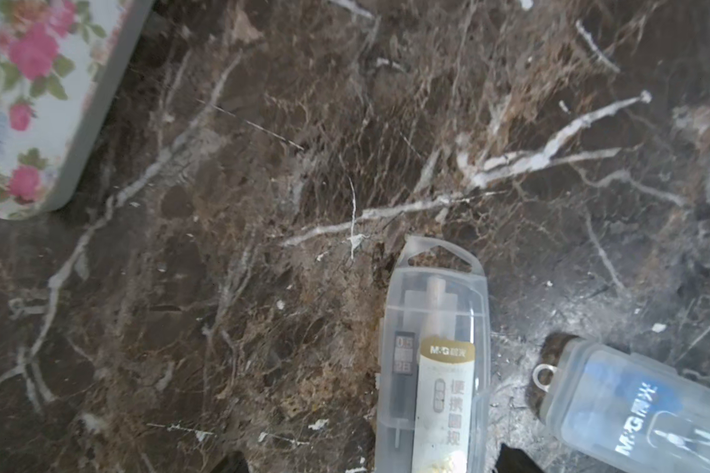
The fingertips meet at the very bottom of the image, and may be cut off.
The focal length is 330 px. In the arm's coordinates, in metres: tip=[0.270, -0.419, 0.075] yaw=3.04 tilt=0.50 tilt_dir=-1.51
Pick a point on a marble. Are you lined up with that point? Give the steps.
Marble: pixel (141, 333)
Where the gripper would land: (383, 412)
Offset right in the picture ~ -0.122 m
Offset up in the picture ~ 0.029 m
Picture right, in the arm's axes = (cos(yaw), sin(yaw)) = (cos(3.04), sin(3.04)) = (-0.995, 0.101)
Picture up, in the arm's axes = (-sin(yaw), cos(yaw)) = (-0.101, -0.995)
Move = offset right * picture right + offset up * picture up = -0.122 * (-0.995, 0.101) + 0.029 * (-0.101, -0.995) = (0.118, -0.041) m
New position = tip + move = (0.270, -0.419) + (0.118, -0.041) = (0.388, -0.460) m
Length of the move = sqrt(0.118**2 + (-0.041)**2) = 0.125 m
Lined up (within 0.02 m)? 0.125 >= 0.02, so no
